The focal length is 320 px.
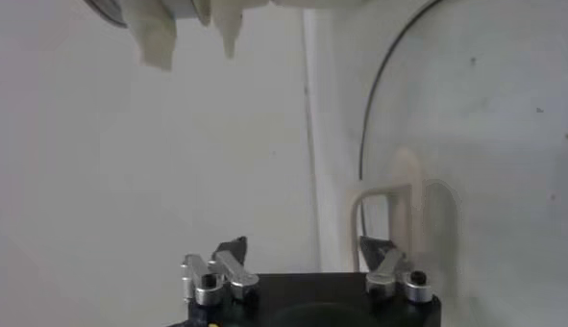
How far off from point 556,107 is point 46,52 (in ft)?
2.109

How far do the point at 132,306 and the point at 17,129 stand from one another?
36.5 cm

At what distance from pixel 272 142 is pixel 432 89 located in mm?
393

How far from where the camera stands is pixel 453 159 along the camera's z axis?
18.9 centimetres

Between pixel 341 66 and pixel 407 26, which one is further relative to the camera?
pixel 341 66

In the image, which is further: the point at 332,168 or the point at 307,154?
the point at 307,154

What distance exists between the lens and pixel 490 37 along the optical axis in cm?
15.1

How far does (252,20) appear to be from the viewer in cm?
54.3

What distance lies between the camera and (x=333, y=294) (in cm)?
15.6

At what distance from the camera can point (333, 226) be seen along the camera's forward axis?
1.601 ft

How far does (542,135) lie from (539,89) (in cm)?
1.9

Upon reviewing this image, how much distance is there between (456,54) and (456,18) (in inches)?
0.73

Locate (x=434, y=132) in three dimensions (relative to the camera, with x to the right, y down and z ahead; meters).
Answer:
(0.098, -0.020, 0.203)

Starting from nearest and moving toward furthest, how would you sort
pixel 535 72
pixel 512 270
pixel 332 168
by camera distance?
1. pixel 535 72
2. pixel 512 270
3. pixel 332 168

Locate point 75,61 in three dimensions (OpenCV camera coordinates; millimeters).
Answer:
(-340, -166, 517)

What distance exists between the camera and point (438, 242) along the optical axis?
0.225m

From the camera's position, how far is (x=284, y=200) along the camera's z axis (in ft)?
1.955

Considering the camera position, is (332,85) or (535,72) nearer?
(535,72)

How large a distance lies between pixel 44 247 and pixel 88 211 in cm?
10.1

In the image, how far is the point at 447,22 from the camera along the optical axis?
17.9 centimetres

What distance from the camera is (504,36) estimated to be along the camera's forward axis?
14.3cm

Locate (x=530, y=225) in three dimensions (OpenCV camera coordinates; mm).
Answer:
(112, 28, 139)

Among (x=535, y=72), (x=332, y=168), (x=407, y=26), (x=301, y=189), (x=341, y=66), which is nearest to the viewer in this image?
(x=535, y=72)
